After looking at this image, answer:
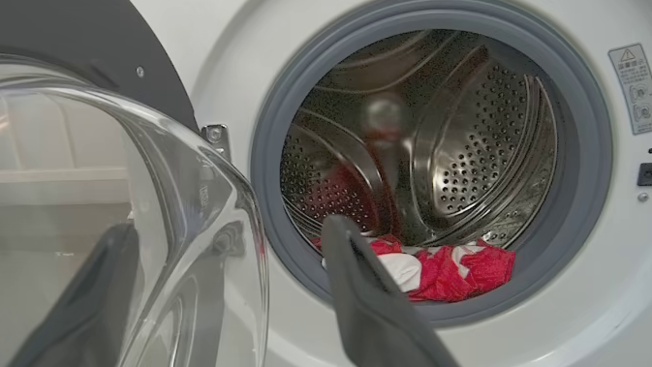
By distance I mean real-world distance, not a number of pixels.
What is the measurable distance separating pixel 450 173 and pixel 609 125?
33.7 centimetres

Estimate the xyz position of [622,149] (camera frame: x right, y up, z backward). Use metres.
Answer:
(0.250, 0.030, -0.446)

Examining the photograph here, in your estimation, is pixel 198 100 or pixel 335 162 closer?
pixel 198 100

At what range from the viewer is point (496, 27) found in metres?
0.41

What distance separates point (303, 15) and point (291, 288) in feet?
0.87

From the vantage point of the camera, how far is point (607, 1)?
40.2cm

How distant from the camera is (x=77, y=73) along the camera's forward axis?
22.9 centimetres

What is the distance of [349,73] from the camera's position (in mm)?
707

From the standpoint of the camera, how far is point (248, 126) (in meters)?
0.43

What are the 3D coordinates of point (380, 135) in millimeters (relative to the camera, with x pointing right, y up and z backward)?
(83, 76, -771)

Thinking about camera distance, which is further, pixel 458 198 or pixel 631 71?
pixel 458 198

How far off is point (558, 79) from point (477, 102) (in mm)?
311

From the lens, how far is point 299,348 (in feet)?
1.67

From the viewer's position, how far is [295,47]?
410 mm

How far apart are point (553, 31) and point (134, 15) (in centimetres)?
33.3

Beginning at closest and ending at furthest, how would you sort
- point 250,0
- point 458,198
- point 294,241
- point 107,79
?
1. point 107,79
2. point 250,0
3. point 294,241
4. point 458,198

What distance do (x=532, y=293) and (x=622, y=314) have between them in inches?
3.13

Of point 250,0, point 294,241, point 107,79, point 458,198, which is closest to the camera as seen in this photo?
point 107,79

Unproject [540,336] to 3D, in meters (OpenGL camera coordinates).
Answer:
(0.203, -0.147, -0.507)

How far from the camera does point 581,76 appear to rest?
0.42m

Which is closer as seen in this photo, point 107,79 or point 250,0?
point 107,79

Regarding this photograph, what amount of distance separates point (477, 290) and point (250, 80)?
299 millimetres

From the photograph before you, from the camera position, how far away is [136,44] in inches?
11.33
